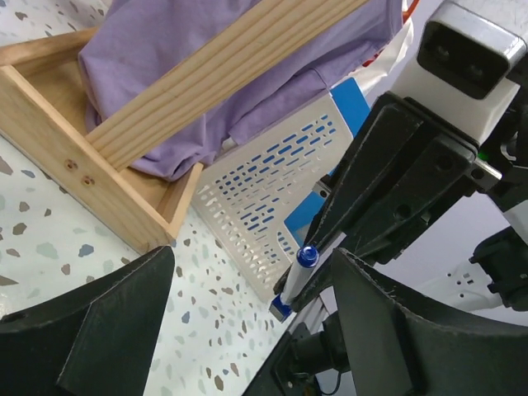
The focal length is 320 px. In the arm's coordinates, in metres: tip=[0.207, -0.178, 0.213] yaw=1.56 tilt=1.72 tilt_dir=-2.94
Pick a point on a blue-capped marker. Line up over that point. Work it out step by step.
Blue-capped marker: at (303, 267)
Going straight down, the gripper lands: left of the image
Error right in the image ~ 0.016 m
Error up in the image ~ -0.006 m
Image right, in the arm's axes = (cos(yaw), sin(yaw)) = (cos(1.56), sin(1.56)) = (0.011, 1.000)
Image up, in the arm's axes = (-sin(yaw), cos(yaw)) = (-1.000, 0.011)
Move = error right * image right + error up * image up = 0.016 * (0.011, 1.000) + (-0.006) * (-1.000, 0.011) = (0.006, 0.016) m
Target = tip + move = (0.207, -0.178) + (0.006, 0.016) = (0.213, -0.162) m
Distance to move = sqrt(0.006**2 + 0.016**2) = 0.017 m
Lined up already (within 0.02 m)? 0.017 < 0.02, so yes
